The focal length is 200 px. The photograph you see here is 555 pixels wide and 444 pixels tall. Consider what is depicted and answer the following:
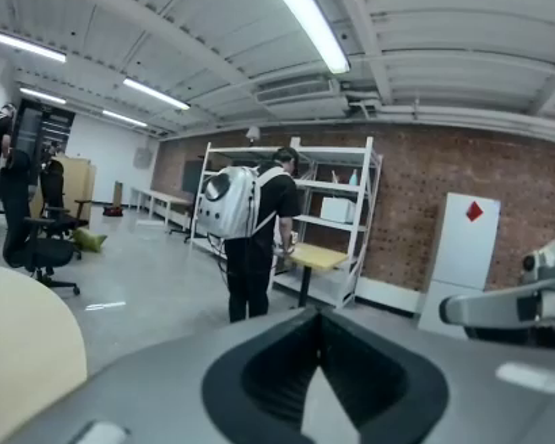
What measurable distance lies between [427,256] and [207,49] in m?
3.553

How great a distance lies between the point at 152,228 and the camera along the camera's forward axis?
4.263 m

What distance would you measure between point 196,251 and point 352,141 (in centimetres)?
299.7

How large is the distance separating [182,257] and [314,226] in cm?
200.1

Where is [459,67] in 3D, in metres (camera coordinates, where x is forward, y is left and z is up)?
(1.175, -1.708, 1.519)

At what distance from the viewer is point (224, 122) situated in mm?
4127

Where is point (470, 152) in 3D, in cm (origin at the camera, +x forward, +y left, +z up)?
(162.5, -217.3, 78.9)

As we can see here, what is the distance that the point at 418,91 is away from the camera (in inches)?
70.27

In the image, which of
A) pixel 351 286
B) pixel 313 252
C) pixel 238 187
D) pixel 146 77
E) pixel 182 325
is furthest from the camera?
pixel 146 77

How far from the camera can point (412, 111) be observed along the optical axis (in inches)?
67.76

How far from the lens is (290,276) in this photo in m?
2.559

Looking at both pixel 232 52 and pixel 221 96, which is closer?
pixel 232 52

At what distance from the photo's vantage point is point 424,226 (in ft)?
6.452

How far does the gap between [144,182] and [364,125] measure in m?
5.943

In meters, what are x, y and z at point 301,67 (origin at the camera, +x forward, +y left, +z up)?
(1.907, -0.209, 1.719)

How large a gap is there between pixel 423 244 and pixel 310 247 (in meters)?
1.324

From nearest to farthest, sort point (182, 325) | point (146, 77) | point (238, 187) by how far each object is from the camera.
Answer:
1. point (238, 187)
2. point (182, 325)
3. point (146, 77)

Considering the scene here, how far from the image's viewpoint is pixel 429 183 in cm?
193.1

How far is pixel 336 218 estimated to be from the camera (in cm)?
202.0

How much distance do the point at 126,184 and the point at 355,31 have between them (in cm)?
629.2

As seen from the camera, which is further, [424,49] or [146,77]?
[146,77]

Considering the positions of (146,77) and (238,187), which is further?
(146,77)

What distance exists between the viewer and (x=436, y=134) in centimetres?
186.4
